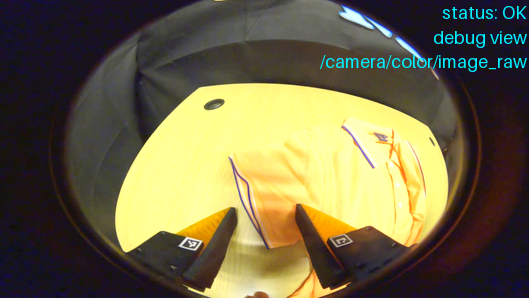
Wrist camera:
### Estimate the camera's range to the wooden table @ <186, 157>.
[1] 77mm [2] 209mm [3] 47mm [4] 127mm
[2] 209mm

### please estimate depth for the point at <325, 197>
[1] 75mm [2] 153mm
[2] 153mm

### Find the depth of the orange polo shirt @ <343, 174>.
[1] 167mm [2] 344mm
[1] 167mm

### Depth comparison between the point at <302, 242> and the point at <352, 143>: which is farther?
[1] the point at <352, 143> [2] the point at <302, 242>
[1] the point at <352, 143>

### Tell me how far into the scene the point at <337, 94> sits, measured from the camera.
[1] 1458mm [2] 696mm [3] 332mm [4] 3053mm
[3] 332mm

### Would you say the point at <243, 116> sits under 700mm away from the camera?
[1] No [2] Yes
[2] Yes

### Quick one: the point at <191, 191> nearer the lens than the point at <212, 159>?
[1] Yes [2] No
[1] Yes

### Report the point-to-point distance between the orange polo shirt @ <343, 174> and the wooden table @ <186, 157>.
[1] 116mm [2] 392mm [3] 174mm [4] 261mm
[4] 261mm

